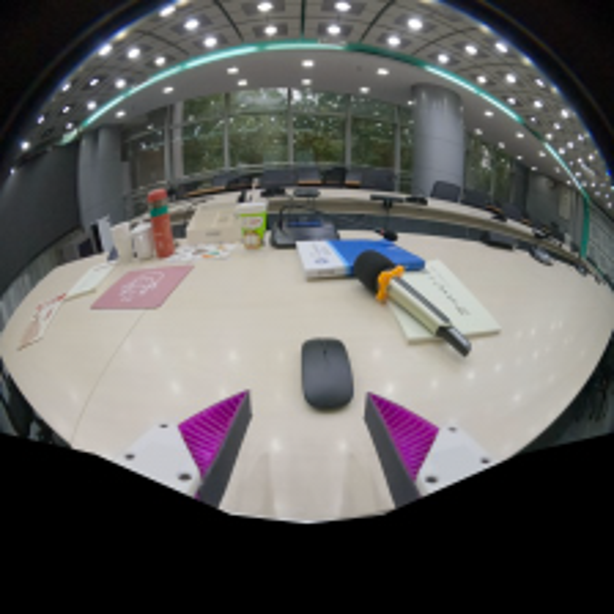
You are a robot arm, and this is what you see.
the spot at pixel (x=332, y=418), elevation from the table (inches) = 0
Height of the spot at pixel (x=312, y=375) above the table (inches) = 1
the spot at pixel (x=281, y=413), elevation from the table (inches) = 0
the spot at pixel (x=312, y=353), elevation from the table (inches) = 1
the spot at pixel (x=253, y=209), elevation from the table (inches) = 5
